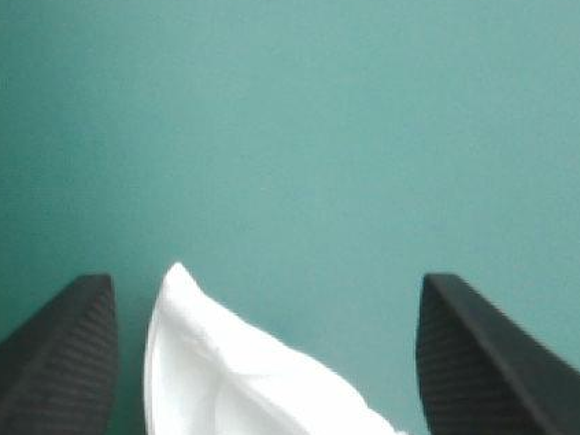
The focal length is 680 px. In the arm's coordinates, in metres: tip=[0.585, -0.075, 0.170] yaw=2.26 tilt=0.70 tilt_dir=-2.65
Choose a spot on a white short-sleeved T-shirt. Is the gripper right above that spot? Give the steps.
White short-sleeved T-shirt: pixel (246, 426)
Spot straight below the gripper: (233, 338)
Offset right in the picture ≈ 0.004 m
Offset up in the picture ≈ -0.022 m
Picture right, in the arm's axes = (cos(yaw), sin(yaw)) = (cos(2.26), sin(2.26)) = (-0.636, 0.772)
Picture up, in the arm's axes = (-sin(yaw), cos(yaw)) = (-0.772, -0.636)
Move = offset right × picture right + offset up × picture up = 0.004 × (-0.636, 0.772) + (-0.022) × (-0.772, -0.636) = (0.014, 0.017) m
Target = tip + move = (0.585, -0.075) + (0.014, 0.017) = (0.599, -0.058) m
Distance to move = √(0.014² + 0.017²) = 0.022 m
Lined up (within 0.02 m)? 0.022 ≥ 0.02, so no
